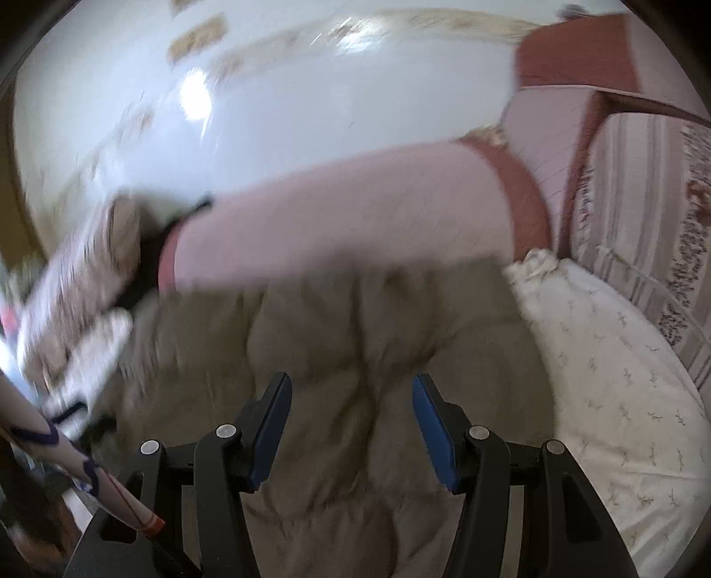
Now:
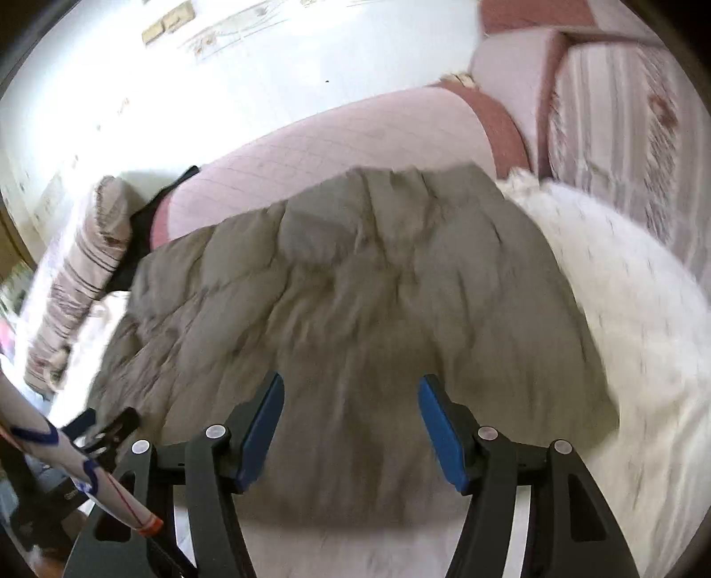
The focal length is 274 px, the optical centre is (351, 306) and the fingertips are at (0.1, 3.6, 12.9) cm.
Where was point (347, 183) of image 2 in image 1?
[334, 288]
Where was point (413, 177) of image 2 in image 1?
[416, 275]
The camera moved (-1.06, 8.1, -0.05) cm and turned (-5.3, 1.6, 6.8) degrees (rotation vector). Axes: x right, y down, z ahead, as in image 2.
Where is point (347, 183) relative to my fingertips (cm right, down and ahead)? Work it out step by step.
In image 1: (334, 288)
Lens distortion: too large to triangulate
Depth by eye ≈ 25.5 cm
Right of the camera ≈ -0.3 cm
Down from the camera ≈ -12.3 cm
From the fingertips = (right, down, depth) - fingertips = (-0.3, -12.3, 25.5) - (0.1, 3.6, 12.9) = (-0.4, -15.9, 12.6) cm
Is that point where the fingertips would close? no
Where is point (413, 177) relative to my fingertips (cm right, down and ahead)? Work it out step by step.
In image 1: (416, 275)
Lens distortion: too large to triangulate
Depth by eye ≈ 25.4 cm
Right of the camera ≈ 6.4 cm
Down from the camera ≈ -13.2 cm
From the fingertips = (right, down, depth) - fingertips = (6.4, -13.2, 25.4) - (0.1, 3.6, 12.9) = (6.3, -16.8, 12.5) cm
Is that point where the fingertips would close? no
